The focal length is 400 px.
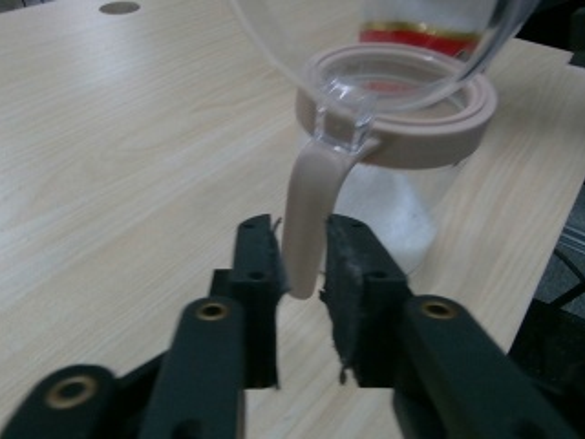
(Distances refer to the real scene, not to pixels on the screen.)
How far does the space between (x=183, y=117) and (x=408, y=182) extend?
8.22 inches

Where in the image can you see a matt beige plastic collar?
(392, 105)

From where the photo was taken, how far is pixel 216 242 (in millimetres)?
219

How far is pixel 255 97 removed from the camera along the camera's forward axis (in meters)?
0.34

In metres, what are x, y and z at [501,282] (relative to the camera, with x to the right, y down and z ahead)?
(0.109, 0.033, 0.214)

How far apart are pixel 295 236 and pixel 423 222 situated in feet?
0.23

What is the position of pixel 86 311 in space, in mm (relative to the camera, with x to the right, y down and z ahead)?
(-97, 44, 180)

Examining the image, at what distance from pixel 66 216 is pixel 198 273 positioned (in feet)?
0.29

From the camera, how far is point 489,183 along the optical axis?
0.902 feet

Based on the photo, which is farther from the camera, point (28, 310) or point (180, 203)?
point (180, 203)

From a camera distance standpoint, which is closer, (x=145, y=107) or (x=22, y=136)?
(x=22, y=136)

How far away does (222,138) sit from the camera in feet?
0.95

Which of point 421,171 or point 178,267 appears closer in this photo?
point 421,171

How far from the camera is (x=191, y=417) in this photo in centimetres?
5.0

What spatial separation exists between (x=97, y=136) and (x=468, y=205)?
0.26 meters

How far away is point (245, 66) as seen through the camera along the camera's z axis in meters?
0.38

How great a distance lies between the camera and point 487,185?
273 mm

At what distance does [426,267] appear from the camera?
217mm
